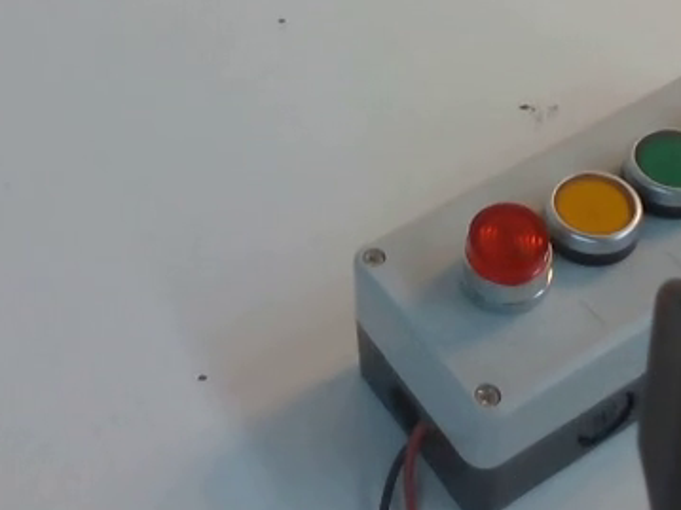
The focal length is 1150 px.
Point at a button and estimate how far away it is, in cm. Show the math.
Location: (596, 213)
Opposite edges: (545, 218), (642, 218)
Apparent span = 642 - 545 = 97 px
Physical span ~ 2.9 cm
Depth = focal length * physical span / apparent span = 1150 * 2.9 / 97 = 34.4 cm
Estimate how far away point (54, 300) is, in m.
0.45
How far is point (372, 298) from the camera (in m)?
0.36
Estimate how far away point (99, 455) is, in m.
0.40
